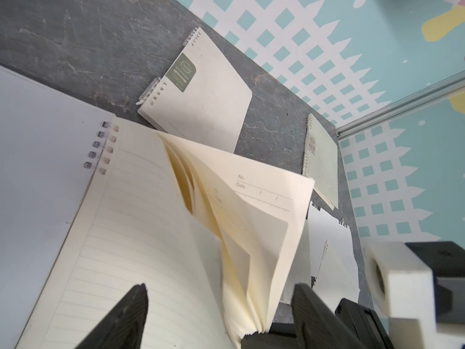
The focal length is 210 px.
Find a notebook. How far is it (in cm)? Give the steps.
Pixel: (193, 104)
Edge pixels: (168, 70), (241, 128)
Apparent size = √((241 − 168)² + (128 − 70)²) = 93 px
Actual size ≈ 14.8 cm
Distance = focal length × actual size ÷ apparent size = 210 × 14.8 ÷ 93 = 33.4 cm
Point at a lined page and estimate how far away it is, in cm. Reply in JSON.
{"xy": [129, 244], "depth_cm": 21.5}
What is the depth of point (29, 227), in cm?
17.1
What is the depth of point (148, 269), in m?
0.220
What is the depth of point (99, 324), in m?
0.071
